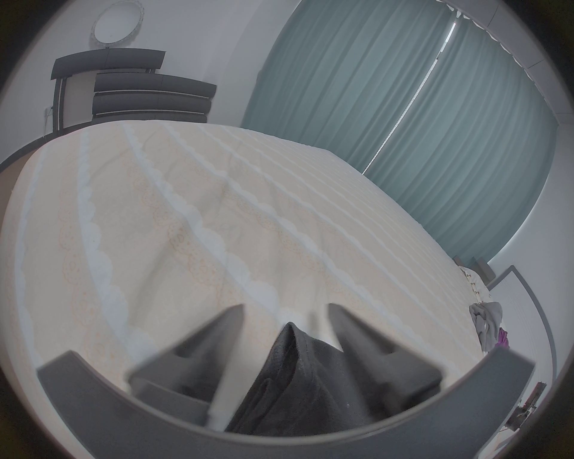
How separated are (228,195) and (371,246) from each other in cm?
22.2

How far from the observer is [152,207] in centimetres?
10.2

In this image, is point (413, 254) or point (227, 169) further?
point (413, 254)

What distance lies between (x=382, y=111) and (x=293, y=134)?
2.993 ft

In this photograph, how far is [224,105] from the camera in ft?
4.618

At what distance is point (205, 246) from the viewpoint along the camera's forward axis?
105mm

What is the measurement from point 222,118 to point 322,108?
115.9cm

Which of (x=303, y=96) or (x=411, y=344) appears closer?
(x=411, y=344)

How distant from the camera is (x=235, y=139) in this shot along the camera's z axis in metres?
0.311

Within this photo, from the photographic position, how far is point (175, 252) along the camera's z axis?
9.0 cm

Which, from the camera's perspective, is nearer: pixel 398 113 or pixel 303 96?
pixel 398 113

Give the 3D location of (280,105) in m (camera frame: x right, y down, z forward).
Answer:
(-0.064, -1.389, 1.432)

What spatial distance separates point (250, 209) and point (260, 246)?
49 millimetres

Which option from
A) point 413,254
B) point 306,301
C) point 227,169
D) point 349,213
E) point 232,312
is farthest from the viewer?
point 413,254

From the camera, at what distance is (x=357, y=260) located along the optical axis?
185 mm

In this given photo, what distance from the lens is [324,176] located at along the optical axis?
0.398 meters

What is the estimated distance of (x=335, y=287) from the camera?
0.451ft

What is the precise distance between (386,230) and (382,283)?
7.95 inches

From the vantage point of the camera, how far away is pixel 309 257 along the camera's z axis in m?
0.149

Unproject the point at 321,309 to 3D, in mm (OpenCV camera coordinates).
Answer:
(28, 63, 114)

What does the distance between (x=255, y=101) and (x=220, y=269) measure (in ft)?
7.184

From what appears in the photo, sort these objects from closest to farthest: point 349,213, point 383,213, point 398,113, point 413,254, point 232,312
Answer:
point 232,312, point 349,213, point 413,254, point 383,213, point 398,113

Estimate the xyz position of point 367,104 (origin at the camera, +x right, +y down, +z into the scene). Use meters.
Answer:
(0.703, -1.094, 1.019)
